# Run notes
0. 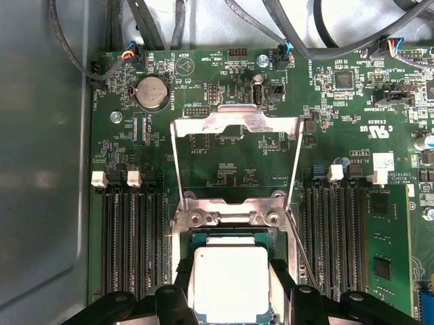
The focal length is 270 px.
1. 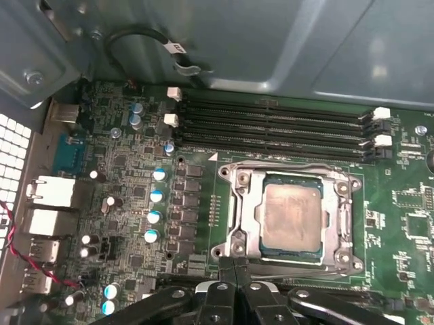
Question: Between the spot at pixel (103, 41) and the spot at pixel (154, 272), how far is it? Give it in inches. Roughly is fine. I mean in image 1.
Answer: 6 in

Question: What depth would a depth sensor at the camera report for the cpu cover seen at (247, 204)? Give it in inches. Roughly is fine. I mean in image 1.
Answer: Roughly 7 in from the viewpoint.

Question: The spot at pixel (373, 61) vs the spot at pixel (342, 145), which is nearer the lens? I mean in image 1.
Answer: That would be the spot at pixel (373, 61).

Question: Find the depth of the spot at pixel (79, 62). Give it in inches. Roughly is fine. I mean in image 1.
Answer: It's about 6 in away.

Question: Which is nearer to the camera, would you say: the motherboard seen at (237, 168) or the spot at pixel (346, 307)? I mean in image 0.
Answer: It's the spot at pixel (346, 307).

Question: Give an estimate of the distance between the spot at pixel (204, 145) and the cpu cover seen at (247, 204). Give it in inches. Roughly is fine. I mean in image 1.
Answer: I get 2 in.

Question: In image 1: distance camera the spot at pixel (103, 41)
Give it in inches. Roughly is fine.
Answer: I'd estimate 6 in.

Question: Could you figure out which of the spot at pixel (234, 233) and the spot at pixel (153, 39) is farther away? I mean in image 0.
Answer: The spot at pixel (153, 39), it's more distant.

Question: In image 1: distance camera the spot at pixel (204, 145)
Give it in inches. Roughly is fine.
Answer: It's about 8 in away.

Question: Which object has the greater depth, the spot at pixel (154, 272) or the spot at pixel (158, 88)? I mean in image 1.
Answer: The spot at pixel (158, 88) is the farther one.

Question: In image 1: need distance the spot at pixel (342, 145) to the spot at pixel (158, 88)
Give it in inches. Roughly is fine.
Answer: The distance is about 6 in.

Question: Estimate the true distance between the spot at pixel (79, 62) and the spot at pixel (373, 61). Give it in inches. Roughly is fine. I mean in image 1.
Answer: 7 in or so.

